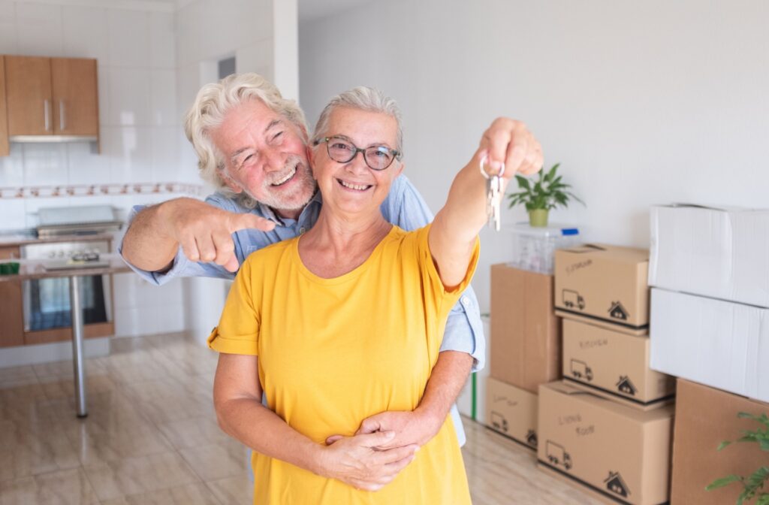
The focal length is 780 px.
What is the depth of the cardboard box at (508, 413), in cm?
406.2
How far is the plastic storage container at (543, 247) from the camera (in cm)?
386.3
